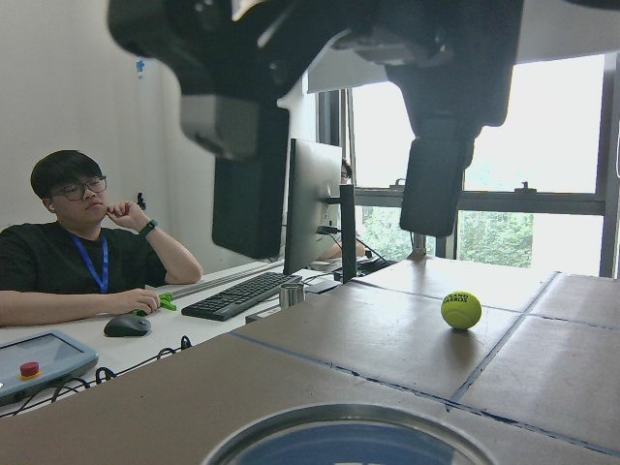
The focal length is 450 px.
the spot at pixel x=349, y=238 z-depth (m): 1.3
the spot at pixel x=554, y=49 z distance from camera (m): 2.1
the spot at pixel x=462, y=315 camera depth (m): 0.8
